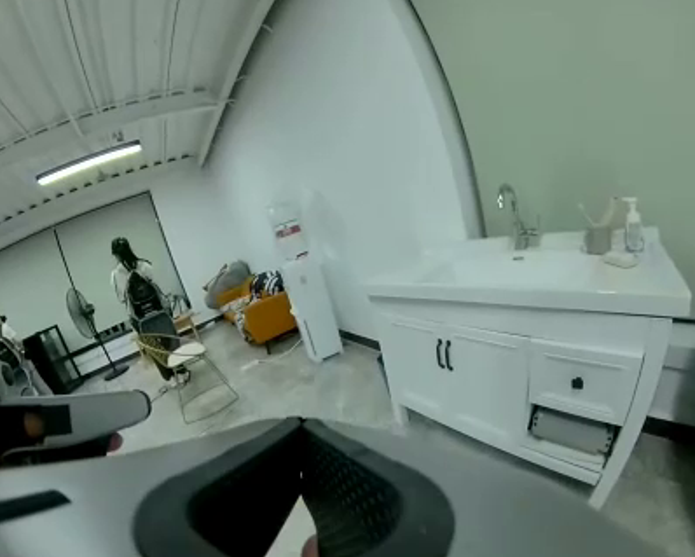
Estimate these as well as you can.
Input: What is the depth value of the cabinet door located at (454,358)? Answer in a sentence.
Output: The z-distance from the camera to the cabinet door located at (454,358) is 2.9 ft.
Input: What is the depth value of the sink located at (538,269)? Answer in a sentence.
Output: The z-distance from the camera to the sink located at (538,269) is 2.9 ft.
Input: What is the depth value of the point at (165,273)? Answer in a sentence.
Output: The z-distance from the camera to the point at (165,273) is 11.9 ft.
